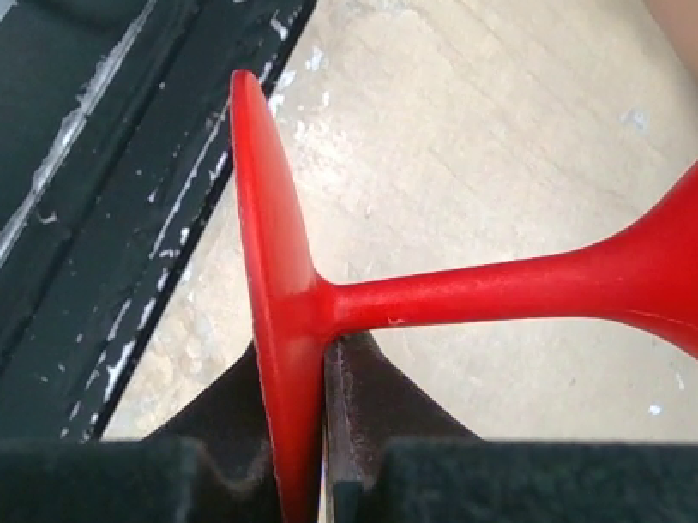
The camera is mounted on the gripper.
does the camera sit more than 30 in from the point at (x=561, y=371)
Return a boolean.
false
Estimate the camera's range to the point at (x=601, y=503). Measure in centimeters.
approx. 3.4 cm
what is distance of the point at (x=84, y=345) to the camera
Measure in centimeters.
approx. 28.8 cm
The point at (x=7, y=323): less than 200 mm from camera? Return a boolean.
false
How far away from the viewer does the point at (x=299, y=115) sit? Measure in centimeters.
approx. 34.2 cm
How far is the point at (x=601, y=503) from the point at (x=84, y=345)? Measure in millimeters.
approx. 279 mm
